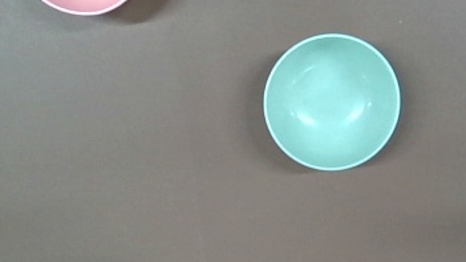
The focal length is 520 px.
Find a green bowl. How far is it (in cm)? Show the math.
Position in the image: (332, 88)
Opposite edges: (264, 101), (400, 101)
Apparent span = 400 - 264 = 136 px
Real span ≈ 13.9 cm
Distance from the camera = focal length * real span / apparent span = 520 * 13.9 / 136 = 53.1 cm
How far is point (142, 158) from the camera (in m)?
0.583
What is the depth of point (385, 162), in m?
0.582
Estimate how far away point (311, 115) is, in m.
0.562
